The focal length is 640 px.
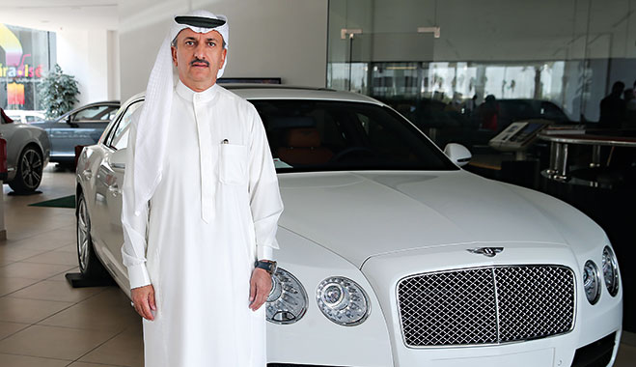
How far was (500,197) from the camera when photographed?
3059 mm

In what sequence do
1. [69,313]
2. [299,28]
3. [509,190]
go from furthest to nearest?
[299,28], [69,313], [509,190]

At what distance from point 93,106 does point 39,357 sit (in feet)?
30.5

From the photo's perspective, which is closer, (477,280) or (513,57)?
(477,280)

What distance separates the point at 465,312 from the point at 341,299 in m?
0.45

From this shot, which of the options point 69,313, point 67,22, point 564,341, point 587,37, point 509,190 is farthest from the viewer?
point 67,22

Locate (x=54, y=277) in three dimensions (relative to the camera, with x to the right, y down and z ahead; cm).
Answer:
(-206, 74, 503)

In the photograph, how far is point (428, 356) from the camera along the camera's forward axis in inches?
85.8

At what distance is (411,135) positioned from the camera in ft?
12.5

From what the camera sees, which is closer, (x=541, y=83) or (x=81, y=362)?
(x=81, y=362)

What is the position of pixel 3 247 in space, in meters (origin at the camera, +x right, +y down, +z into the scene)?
(-2.97, 0.61, 6.06)

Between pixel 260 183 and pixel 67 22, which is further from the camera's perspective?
pixel 67 22

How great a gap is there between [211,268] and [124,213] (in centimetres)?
31

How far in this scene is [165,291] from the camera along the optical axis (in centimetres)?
194

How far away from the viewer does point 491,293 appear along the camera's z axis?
2.31m

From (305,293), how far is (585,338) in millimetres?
1098

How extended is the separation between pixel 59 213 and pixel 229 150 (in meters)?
6.73

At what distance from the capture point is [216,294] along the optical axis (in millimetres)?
1940

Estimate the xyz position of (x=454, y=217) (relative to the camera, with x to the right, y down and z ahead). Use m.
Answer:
(0.55, 0.14, 2.62)

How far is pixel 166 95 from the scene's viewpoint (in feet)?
6.29

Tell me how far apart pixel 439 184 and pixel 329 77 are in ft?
20.2

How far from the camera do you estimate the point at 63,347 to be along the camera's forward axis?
3.60 m

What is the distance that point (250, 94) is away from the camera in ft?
11.7
